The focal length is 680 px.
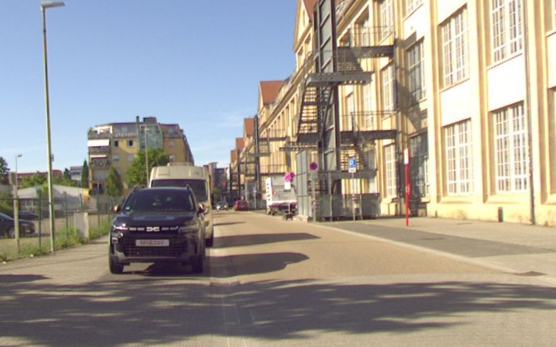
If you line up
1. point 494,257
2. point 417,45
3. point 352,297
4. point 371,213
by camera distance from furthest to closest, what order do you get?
1. point 417,45
2. point 371,213
3. point 494,257
4. point 352,297

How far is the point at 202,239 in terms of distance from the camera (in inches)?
496

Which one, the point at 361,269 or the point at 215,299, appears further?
the point at 361,269

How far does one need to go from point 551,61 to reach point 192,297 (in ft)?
63.1

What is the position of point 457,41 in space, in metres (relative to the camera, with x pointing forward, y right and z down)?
(35.22, 8.71, -6.32)

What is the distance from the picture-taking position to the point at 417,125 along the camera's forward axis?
40914mm

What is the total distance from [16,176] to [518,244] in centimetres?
1262

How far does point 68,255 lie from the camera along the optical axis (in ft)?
56.8

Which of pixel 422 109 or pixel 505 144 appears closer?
pixel 505 144

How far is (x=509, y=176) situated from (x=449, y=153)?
7.23 metres

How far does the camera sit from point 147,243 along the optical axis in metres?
12.0

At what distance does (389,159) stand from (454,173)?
12.2m

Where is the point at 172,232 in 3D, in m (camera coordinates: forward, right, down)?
(12.22, -1.92, 1.05)

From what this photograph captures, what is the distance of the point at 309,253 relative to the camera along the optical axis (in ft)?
54.1

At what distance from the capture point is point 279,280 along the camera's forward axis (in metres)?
11.4

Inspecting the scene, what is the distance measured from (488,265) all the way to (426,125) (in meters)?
26.7

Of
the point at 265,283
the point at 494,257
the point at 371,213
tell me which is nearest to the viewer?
the point at 265,283

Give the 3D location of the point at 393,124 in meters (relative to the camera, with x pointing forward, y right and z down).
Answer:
(46.05, 7.39, -3.09)

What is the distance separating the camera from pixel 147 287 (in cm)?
1077

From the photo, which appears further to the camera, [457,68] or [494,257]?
[457,68]

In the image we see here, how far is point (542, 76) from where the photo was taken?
25.1 metres

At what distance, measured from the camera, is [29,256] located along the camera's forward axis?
16.4 metres

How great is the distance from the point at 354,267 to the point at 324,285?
2556 millimetres
